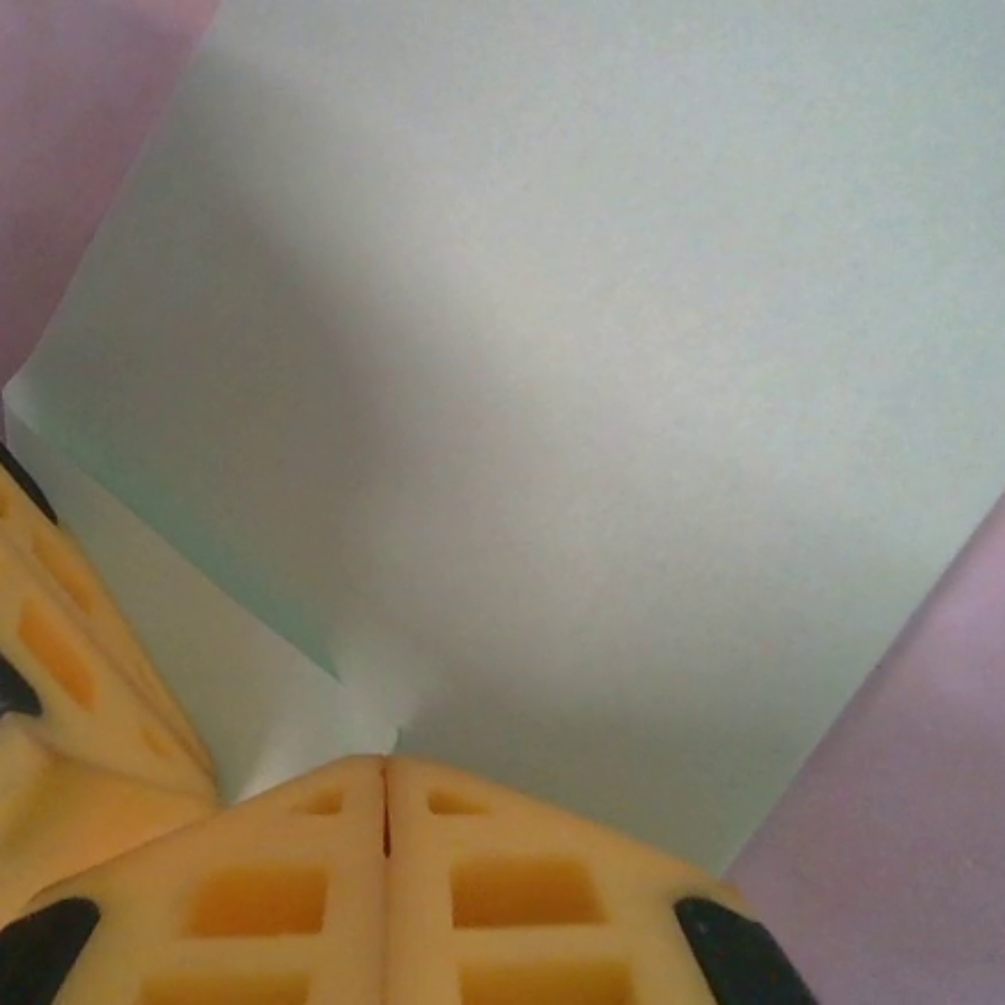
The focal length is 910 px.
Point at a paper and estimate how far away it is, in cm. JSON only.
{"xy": [583, 292], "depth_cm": 9.2}
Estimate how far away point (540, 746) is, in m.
0.090
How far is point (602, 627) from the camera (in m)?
0.089
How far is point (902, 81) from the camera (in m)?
0.082
